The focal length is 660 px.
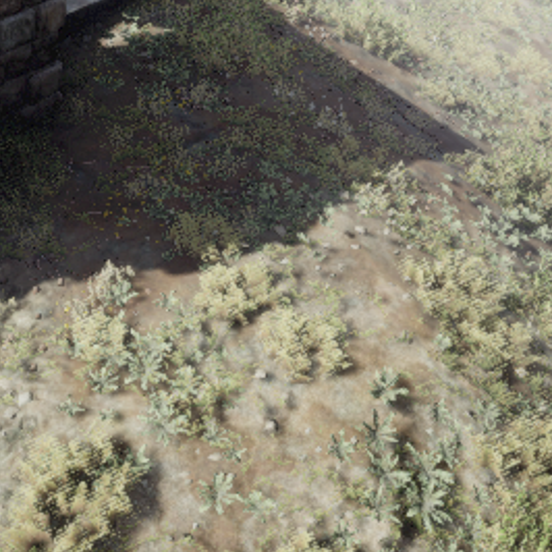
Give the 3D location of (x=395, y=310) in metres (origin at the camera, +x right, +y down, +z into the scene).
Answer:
(1.12, 0.38, 6.65)

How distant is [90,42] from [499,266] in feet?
22.1

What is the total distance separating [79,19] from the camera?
1028 centimetres

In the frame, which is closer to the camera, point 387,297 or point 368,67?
point 387,297

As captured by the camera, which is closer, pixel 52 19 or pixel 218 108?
pixel 52 19

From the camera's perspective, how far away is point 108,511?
4838mm

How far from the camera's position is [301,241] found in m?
7.51

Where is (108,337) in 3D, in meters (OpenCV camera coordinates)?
(-1.64, 0.62, 6.28)

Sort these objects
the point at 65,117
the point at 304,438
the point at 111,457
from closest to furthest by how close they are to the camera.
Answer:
the point at 111,457, the point at 304,438, the point at 65,117

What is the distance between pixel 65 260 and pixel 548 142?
902cm

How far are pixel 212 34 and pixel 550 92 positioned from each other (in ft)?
25.1

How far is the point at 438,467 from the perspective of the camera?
5.52 metres

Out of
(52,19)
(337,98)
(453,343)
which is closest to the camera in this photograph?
(453,343)

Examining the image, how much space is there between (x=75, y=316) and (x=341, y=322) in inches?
103

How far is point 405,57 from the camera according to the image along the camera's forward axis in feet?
43.0

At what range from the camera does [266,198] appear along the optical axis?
301 inches

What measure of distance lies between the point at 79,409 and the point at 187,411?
96cm

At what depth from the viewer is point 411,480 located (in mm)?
5384

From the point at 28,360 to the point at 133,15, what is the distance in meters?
6.56

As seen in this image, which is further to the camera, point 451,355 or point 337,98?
point 337,98

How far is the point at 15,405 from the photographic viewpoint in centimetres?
575

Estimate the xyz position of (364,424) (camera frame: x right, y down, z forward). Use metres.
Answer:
(0.69, 1.23, 5.36)

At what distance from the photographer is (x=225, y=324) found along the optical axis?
6.62m
